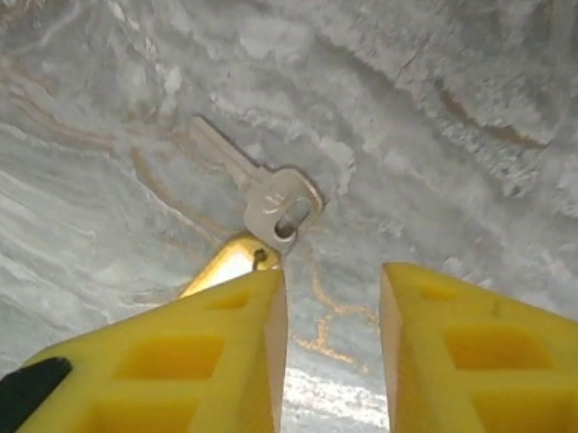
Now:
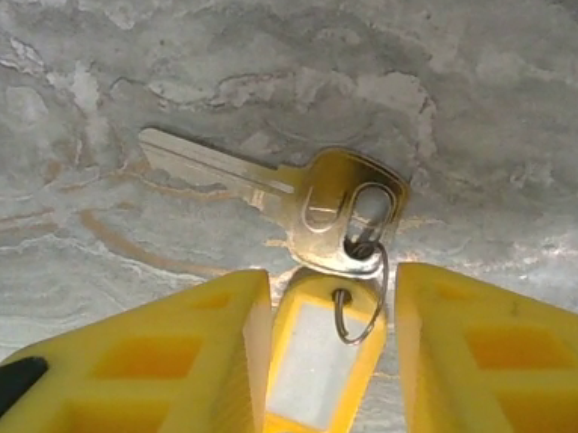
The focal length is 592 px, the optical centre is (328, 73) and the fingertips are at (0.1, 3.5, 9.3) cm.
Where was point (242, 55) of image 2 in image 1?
[267, 99]
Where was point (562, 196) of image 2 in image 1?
[402, 246]
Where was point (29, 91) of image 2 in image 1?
[141, 68]
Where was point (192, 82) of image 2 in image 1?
[234, 102]
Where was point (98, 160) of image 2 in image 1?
[159, 122]
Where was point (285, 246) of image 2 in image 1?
[242, 214]
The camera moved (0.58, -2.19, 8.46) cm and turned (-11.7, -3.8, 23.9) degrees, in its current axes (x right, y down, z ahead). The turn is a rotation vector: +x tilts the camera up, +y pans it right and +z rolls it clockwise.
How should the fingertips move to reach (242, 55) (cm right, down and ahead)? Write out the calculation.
Match in image 1: (267, 99)
Lens distortion: small
With the camera's turn undone = (267, 99) rotated by (11.7, 3.8, -23.9) degrees = (296, -4)
Shift in y = -4 - 55 = -59 px
Pixels from centre = -4 - 73 = -77 px
Depth = (focal length * move down - pixels from centre * move ahead) / shift = (592 * (-2.19) - (-77) * 8.46) / (-59) = (-1296.48 - (-651.42)) / (-59) = -645.06 / (-59) = 10.9 cm
Right of the camera = (x - centre x) * depth / focal length = (242 - 328) * 10.9 / 592 = -1.6 cm
Down from the camera = (y - centre y) * depth / focal length = (55 - 73) * 10.9 / 592 = -0.3 cm
From the fingertips = (right, down, depth) - fingertips = (-1.6, -0.3, 10.9) - (0.1, 3.5, 9.3) = (-1.7, -3.8, 1.6) cm
Between the fingers? no
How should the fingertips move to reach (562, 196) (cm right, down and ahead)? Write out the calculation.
Match in image 1: (402, 246)
Lens distortion: small
With the camera's turn undone = (402, 246) rotated by (11.7, 3.8, -23.9) degrees = (477, 74)
Shift in y = 74 - 196 = -122 px
Pixels from centre = 74 - 73 = 1 px
Depth = (focal length * move down - pixels from centre * move ahead) / shift = (592 * (-2.19) - 1 * 8.46) / (-122) = (-1296.48 - 8.46) / (-122) = -1304.94 / (-122) = 10.7 cm
Right of the camera = (x - centre x) * depth / focal length = (562 - 328) * 10.7 / 592 = 4.2 cm
Down from the camera = (y - centre y) * depth / focal length = (196 - 73) * 10.7 / 592 = 2.2 cm
From the fingertips = (right, down, depth) - fingertips = (4.2, 2.2, 10.7) - (0.1, 3.5, 9.3) = (4.1, -1.3, 1.4) cm
Between the fingers? no
